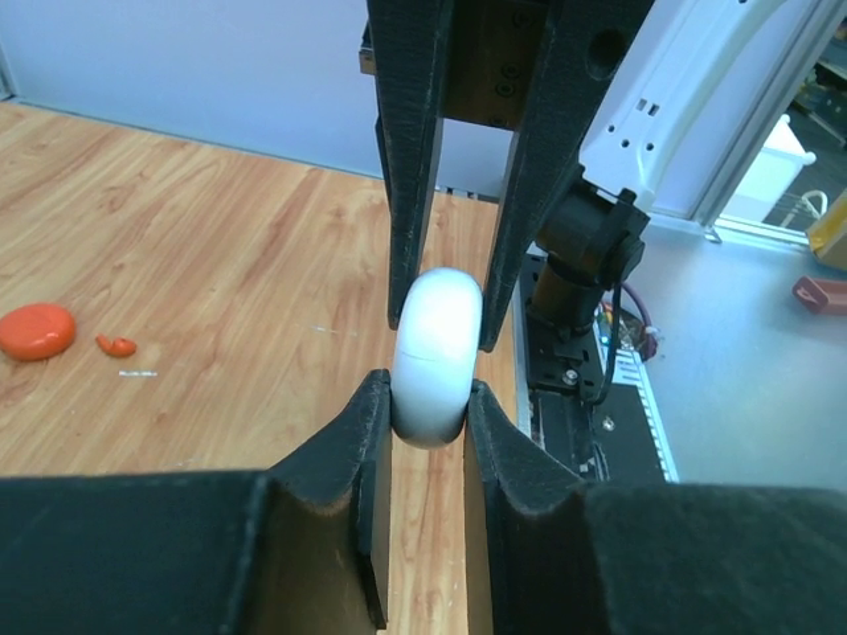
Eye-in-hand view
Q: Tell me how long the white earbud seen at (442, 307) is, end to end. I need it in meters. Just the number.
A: 0.044
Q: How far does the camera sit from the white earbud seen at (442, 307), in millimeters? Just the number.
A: 124
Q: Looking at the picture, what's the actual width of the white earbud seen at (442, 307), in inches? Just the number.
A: 0.8
